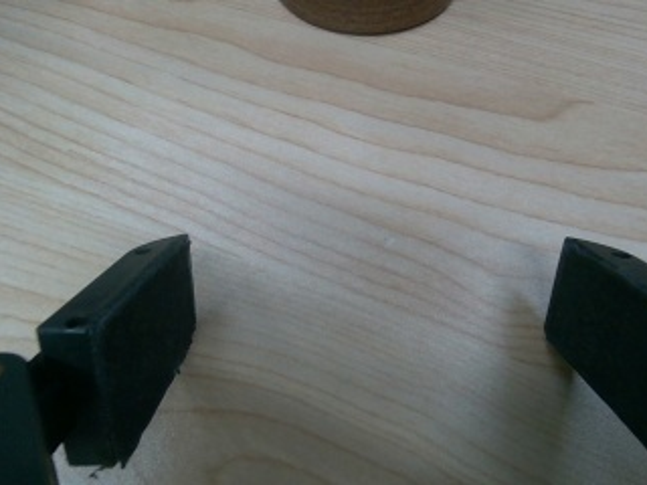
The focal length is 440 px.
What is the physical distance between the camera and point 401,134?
12.8 cm

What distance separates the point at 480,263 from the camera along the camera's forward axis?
109 mm

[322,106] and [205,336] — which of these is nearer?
[205,336]

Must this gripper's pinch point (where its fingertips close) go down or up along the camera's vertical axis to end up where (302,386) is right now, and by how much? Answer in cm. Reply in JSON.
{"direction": "down", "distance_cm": 2.5}

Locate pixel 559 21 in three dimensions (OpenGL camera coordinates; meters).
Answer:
(0.081, 0.077, -0.150)

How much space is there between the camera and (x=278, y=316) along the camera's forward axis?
104 millimetres

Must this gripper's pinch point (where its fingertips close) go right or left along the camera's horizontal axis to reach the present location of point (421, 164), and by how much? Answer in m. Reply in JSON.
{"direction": "right", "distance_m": 0.018}

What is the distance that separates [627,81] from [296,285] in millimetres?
123

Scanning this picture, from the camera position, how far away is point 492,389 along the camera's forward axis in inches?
3.74

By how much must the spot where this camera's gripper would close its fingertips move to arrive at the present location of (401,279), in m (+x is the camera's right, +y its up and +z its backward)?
(0.009, -0.003, 0.005)

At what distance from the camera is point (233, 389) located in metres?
0.096

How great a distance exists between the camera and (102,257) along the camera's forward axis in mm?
112

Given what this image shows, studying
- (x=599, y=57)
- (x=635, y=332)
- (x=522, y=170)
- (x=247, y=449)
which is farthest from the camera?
(x=599, y=57)

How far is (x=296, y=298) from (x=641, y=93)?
124 millimetres

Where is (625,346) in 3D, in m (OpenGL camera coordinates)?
(0.048, -0.017, -0.069)

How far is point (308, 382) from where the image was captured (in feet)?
0.317

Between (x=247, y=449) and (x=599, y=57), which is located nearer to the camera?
(x=247, y=449)

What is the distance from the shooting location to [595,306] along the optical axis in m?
0.076

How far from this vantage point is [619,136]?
12.7 cm

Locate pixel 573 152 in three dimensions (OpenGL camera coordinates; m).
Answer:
(0.071, 0.026, -0.124)

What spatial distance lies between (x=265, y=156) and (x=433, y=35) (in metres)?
0.074

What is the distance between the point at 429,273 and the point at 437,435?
0.120 feet

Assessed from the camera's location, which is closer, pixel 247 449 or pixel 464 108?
pixel 247 449

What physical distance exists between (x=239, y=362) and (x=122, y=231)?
0.157 feet

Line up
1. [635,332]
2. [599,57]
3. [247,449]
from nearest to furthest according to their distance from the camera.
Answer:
1. [635,332]
2. [247,449]
3. [599,57]

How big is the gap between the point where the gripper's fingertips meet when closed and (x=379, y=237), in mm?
9

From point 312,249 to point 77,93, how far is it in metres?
0.093
